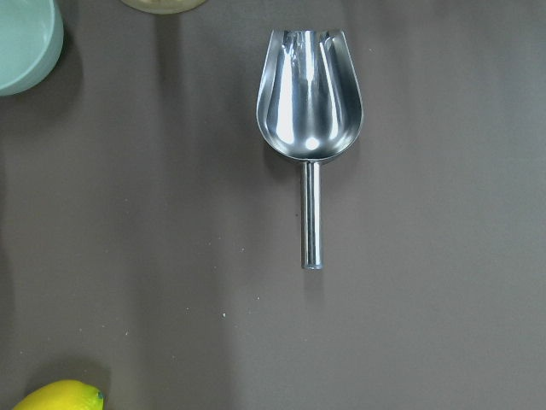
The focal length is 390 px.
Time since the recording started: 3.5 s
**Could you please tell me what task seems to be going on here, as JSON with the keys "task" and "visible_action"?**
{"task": "unclear", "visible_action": "none, the objects are just lying still"}

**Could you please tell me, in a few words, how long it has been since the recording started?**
3.5 seconds

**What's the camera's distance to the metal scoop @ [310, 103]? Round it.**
Close to 37 cm.

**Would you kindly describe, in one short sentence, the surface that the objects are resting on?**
They are resting on a plain, smooth grey-brown surface.

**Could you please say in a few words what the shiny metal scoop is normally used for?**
Scooping up dry goods or ice

